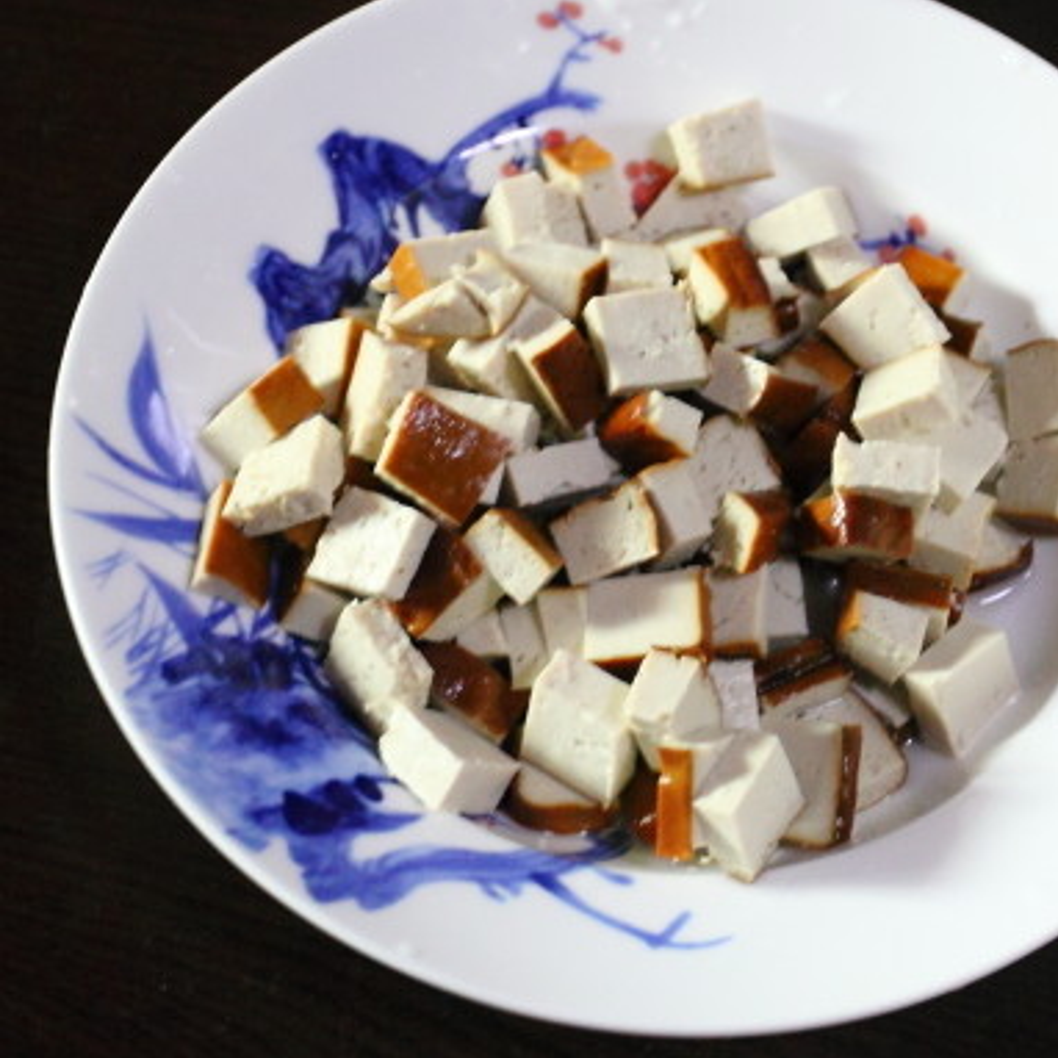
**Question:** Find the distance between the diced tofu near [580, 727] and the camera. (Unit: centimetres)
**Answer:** 49.6 centimetres, roughly.

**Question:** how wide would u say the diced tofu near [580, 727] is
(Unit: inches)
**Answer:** It's about 0.8 inches across.

